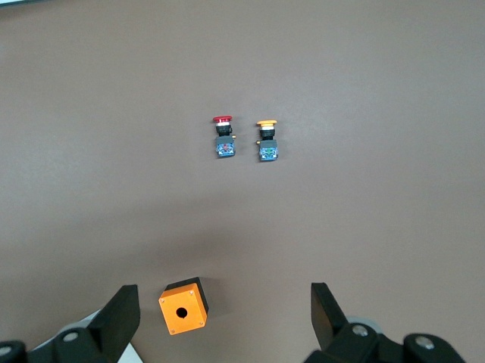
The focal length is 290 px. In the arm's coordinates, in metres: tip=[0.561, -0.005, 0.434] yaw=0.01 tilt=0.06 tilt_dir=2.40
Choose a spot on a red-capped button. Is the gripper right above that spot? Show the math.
Red-capped button: at (223, 136)
Going straight down, the gripper lands at: (245, 195)
Offset right in the image: about -0.039 m
Offset up in the image: about 0.116 m
Image right, in the arm's axes = (cos(yaw), sin(yaw)) = (cos(0.01), sin(0.01)) = (1.000, 0.010)
Image up, in the arm's axes = (-sin(yaw), cos(yaw)) = (-0.010, 1.000)
Move = offset right * image right + offset up * image up = -0.039 * (1.000, 0.010) + 0.116 * (-0.010, 1.000) = (-0.040, 0.116) m
Goal = tip + move = (0.561, -0.005) + (-0.040, 0.116) = (0.521, 0.111) m
Length of the move = sqrt((-0.040)^2 + 0.116^2) = 0.123 m
Lined up (within 0.02 m)? 0.123 >= 0.02, so no
